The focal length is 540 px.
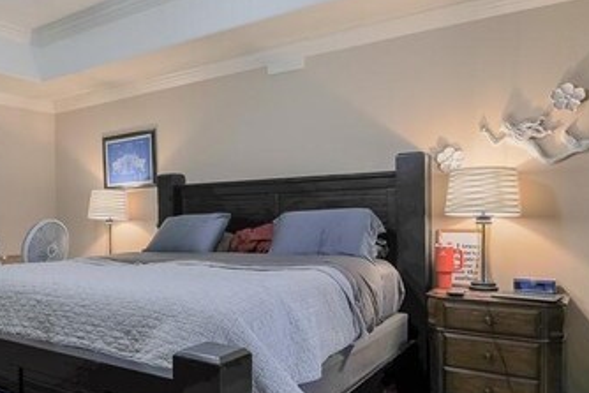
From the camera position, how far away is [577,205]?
320cm

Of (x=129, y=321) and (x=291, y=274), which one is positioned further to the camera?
(x=291, y=274)

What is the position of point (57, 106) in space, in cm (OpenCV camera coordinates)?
(-240, -92, 518)

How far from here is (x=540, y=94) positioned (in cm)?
329

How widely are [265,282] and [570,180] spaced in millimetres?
1958

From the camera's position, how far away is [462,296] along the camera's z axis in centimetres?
296

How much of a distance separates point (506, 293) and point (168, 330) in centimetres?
198

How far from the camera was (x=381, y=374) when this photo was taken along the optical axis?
2874 mm

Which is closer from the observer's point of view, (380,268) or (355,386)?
(355,386)

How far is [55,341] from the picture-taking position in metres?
1.87

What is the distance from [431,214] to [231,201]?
1.40 m

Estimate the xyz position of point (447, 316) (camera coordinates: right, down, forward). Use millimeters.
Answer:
(773, 639, 2991)

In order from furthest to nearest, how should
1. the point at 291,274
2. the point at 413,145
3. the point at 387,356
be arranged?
1. the point at 413,145
2. the point at 387,356
3. the point at 291,274

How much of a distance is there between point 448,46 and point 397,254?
127cm

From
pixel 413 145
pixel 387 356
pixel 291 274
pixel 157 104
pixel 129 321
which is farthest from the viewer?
pixel 157 104

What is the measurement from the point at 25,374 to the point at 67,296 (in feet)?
1.11

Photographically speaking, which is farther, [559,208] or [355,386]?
[559,208]

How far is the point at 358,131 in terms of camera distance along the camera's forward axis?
3.77 metres

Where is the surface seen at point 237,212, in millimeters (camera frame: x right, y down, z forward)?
(-438, 124, 4003)

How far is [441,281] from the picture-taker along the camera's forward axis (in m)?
3.42

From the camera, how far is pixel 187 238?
3606mm

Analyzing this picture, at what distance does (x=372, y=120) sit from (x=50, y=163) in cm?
329

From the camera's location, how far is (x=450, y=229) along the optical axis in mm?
3460
